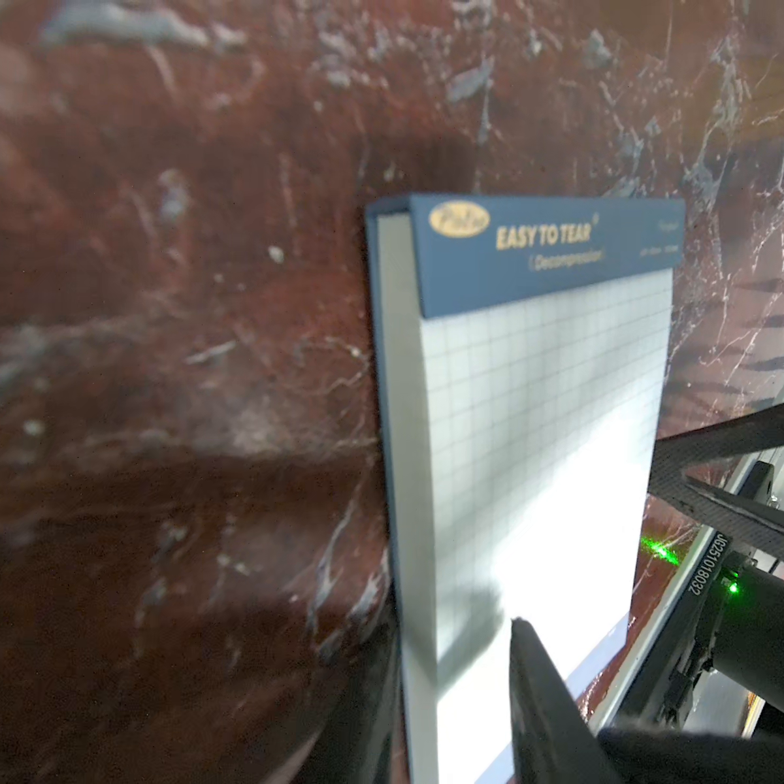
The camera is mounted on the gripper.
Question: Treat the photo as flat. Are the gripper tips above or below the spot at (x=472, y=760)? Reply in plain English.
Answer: In the photo, the gripper tips are above the spot at (x=472, y=760).

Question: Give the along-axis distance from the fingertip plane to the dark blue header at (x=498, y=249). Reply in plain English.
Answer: Moving straight along its axis, the tool tip reaches the level of the dark blue header at (x=498, y=249) after 0.5 inches.

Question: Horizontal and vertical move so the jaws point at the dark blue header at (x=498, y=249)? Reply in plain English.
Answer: In the wrist camera view, aligning the jaws with the dark blue header at (x=498, y=249) takes a move of 0.3 inches to the right and 2.9 inches up.

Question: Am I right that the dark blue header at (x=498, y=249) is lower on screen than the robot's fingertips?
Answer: No.

